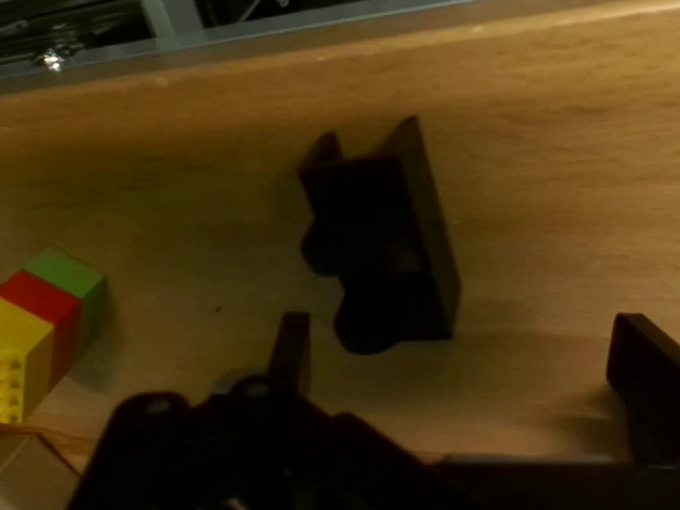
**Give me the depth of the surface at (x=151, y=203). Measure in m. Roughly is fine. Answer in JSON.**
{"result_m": 0.24}

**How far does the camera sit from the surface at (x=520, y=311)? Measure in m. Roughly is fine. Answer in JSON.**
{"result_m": 0.22}

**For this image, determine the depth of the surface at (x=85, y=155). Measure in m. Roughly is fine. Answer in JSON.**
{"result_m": 0.24}

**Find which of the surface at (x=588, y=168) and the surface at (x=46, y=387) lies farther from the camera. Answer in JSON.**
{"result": "surface at (x=46, y=387)"}

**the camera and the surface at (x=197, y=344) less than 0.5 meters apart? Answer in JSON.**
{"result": true}

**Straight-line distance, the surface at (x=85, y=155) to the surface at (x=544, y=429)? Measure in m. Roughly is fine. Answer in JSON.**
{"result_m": 0.24}

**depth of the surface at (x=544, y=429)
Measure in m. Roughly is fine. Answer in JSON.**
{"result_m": 0.26}

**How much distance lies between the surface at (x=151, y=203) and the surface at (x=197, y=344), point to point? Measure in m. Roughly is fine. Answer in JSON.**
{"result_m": 0.08}

